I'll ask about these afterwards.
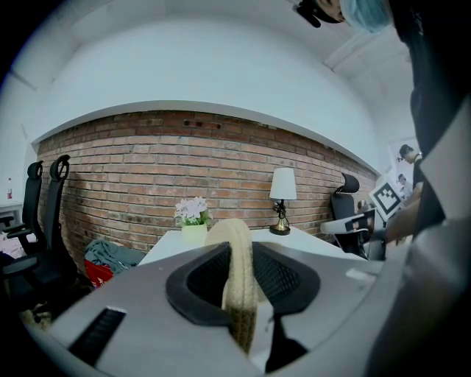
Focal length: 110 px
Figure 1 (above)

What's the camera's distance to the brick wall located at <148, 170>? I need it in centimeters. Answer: 53.9 centimeters
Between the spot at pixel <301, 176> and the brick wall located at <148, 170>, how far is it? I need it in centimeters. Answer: 103.3 centimeters
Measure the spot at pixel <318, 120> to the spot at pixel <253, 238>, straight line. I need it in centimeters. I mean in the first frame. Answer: 93.8 centimeters
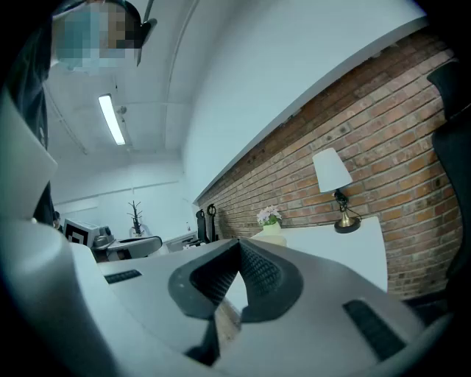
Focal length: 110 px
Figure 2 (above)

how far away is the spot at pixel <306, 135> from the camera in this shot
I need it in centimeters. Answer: 56.4 centimeters
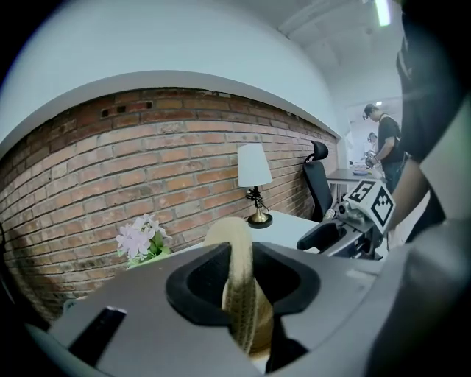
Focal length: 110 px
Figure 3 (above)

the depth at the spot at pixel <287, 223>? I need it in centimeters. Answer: 49.9 centimeters
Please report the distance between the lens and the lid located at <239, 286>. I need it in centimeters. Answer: 8.8 centimeters
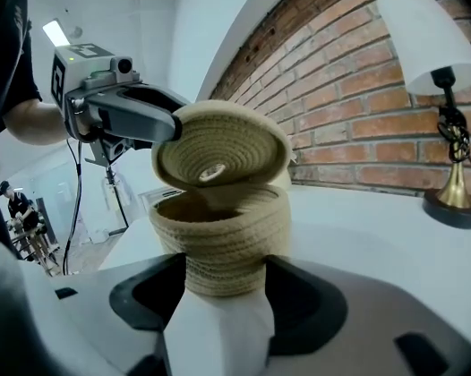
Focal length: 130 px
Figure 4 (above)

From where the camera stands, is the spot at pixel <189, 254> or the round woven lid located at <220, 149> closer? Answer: the spot at pixel <189, 254>
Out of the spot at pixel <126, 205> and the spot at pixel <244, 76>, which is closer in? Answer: the spot at pixel <244, 76>
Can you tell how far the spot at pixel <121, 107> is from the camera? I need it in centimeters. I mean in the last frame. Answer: 7.9 centimeters
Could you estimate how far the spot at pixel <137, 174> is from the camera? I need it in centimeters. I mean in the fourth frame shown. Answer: 235.6 centimeters
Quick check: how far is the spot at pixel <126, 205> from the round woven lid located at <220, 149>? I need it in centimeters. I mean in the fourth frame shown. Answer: 311.2 centimeters
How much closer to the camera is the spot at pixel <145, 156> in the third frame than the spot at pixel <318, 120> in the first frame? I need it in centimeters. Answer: 30.1 centimeters
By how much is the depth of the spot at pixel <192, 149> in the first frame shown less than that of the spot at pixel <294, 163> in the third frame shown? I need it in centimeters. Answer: 26.1 centimeters
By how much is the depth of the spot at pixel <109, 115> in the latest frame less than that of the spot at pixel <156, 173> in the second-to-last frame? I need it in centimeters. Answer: 29.4 centimeters
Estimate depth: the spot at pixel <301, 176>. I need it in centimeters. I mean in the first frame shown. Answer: 78.0 centimeters
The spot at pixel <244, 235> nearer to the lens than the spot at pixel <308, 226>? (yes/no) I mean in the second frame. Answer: no
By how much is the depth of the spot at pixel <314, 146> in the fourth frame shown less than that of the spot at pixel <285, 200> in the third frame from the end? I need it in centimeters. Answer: 35.5 centimeters
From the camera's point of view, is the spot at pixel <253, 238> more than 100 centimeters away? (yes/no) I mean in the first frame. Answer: no
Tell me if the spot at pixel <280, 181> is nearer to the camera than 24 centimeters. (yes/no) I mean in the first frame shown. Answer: no
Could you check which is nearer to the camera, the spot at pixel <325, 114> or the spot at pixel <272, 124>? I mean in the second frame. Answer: the spot at pixel <325, 114>
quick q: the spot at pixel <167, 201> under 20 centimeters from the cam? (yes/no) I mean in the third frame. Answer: no
